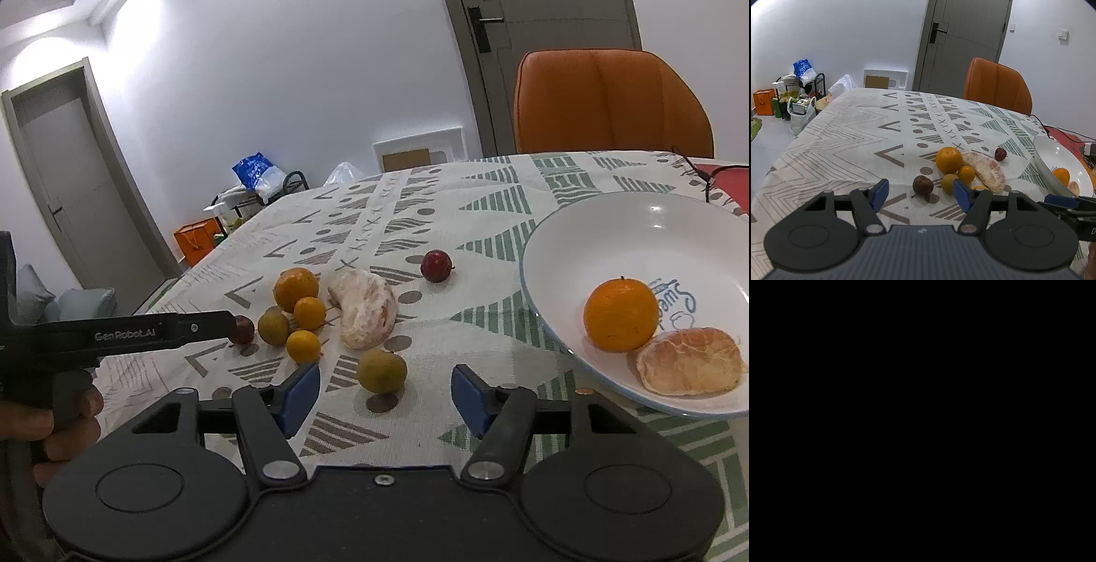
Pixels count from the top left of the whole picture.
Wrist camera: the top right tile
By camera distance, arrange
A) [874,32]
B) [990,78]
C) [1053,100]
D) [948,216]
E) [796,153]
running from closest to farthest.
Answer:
[948,216], [796,153], [990,78], [1053,100], [874,32]

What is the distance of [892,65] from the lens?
59.00 inches

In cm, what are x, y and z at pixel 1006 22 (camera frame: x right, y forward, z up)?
(94.6, 121.6, 136.3)

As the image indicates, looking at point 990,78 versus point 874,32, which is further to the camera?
point 874,32

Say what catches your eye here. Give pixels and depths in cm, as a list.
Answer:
- dark wrinkled fruit (923, 185): 18.5 cm

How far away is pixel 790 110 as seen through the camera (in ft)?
3.93

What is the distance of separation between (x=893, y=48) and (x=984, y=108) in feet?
4.37

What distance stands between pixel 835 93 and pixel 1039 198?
5.503 ft

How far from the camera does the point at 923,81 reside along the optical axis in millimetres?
1633

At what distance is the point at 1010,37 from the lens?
1.25m

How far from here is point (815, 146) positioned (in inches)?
8.60

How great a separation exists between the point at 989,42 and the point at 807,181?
1916 mm

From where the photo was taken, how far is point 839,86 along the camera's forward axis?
52.69 inches

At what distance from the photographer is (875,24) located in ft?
3.98

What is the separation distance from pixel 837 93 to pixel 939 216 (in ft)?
5.19

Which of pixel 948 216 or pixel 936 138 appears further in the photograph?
pixel 936 138

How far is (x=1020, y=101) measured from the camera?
0.78 metres

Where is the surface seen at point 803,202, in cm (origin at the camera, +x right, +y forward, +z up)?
(-14.1, 14.3, -7.0)
